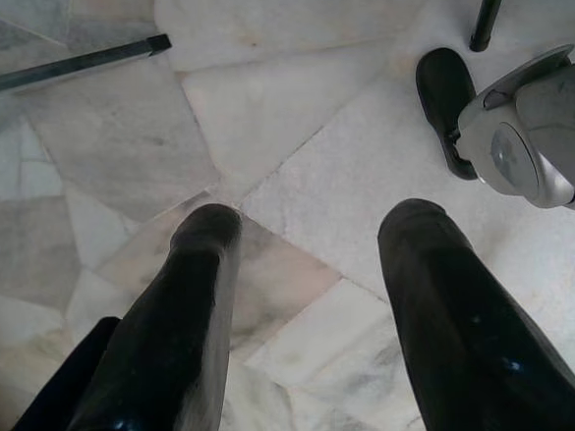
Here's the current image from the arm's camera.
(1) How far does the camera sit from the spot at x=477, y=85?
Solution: 55.1 cm
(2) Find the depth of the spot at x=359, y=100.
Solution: 58.1 cm
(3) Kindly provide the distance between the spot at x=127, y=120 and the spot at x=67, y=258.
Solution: 34.8 cm
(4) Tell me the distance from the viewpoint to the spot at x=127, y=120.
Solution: 64.9 cm
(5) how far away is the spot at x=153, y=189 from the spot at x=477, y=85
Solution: 54.2 cm
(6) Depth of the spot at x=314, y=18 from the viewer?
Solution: 55.1 cm
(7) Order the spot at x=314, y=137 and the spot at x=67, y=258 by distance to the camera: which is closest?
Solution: the spot at x=314, y=137
